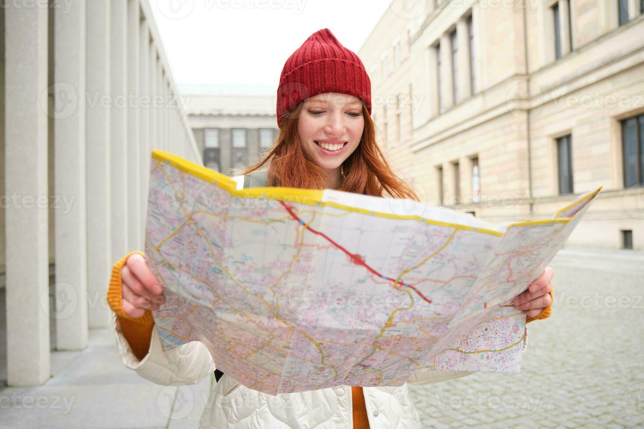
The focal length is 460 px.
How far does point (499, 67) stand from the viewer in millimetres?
19172

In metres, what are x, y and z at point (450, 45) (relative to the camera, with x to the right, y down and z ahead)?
(6.58, -8.66, 23.48)

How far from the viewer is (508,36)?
18516 mm

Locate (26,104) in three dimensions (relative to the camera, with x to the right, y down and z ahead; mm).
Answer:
(-2109, -785, 3281)

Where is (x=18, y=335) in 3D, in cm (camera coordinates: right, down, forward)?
(-217, 87, 328)

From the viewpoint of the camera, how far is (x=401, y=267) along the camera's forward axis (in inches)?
28.3

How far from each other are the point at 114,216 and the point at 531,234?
6070mm

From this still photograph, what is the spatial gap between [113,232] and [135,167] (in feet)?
3.70

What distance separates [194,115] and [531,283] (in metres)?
42.5

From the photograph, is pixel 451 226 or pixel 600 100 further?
pixel 600 100

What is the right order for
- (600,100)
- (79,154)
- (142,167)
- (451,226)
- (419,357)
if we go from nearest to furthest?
(451,226), (419,357), (79,154), (142,167), (600,100)

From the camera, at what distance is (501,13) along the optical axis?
18.7 meters

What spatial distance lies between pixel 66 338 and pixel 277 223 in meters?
4.42

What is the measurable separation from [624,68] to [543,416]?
46.3ft

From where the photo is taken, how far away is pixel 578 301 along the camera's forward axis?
674 centimetres

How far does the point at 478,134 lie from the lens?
20562 millimetres

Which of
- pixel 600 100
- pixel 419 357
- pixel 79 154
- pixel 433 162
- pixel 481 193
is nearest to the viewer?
pixel 419 357

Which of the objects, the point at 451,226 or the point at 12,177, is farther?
the point at 12,177

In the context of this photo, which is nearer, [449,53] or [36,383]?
[36,383]

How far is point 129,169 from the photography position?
22.0 feet

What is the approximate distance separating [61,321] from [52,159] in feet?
28.4

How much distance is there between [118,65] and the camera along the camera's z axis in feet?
19.1

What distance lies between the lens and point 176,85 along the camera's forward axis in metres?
12.1
